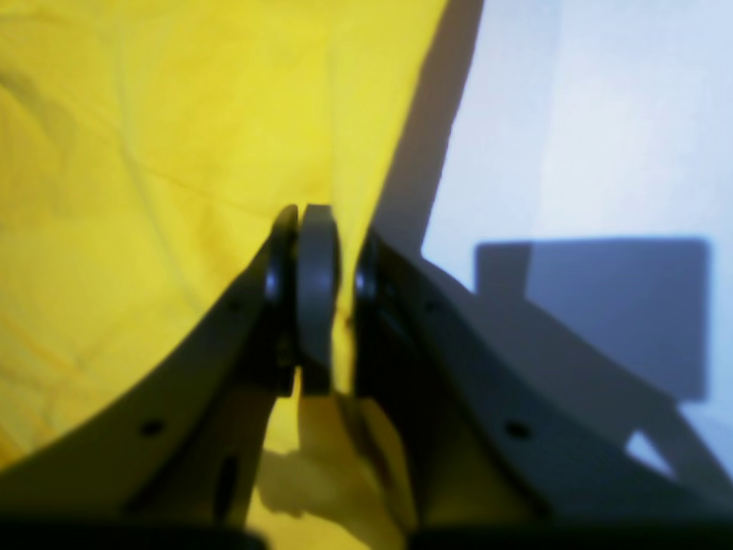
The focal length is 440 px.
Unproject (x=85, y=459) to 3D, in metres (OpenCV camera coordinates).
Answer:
(-0.033, 0.022, 0.049)

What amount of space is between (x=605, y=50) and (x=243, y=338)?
0.319 feet

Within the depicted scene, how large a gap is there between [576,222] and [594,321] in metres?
0.024

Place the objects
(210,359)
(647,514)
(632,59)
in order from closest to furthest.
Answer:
1. (647,514)
2. (210,359)
3. (632,59)

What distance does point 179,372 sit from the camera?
66 mm

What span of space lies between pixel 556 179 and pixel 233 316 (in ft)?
0.263

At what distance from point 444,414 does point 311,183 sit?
0.265 ft

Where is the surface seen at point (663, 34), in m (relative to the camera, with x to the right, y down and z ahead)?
(0.061, -0.050, 0.095)

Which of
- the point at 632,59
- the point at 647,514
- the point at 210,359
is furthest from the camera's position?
the point at 632,59

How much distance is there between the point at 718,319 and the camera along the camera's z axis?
0.098 meters

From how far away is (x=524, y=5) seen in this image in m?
0.104

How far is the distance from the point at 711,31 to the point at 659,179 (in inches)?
1.16

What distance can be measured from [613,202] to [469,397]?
0.066m

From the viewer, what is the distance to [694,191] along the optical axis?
0.316 feet

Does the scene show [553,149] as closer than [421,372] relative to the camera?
No

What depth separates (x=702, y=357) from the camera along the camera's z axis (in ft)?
0.330

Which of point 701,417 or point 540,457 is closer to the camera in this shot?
point 540,457

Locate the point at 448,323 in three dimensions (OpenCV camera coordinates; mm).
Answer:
(14, 9, 80)

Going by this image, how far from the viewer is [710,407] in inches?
3.99

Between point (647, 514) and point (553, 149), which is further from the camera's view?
point (553, 149)

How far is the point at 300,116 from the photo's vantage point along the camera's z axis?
127 mm

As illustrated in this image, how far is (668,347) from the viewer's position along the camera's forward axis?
0.339 feet

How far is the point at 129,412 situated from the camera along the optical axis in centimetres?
5.8
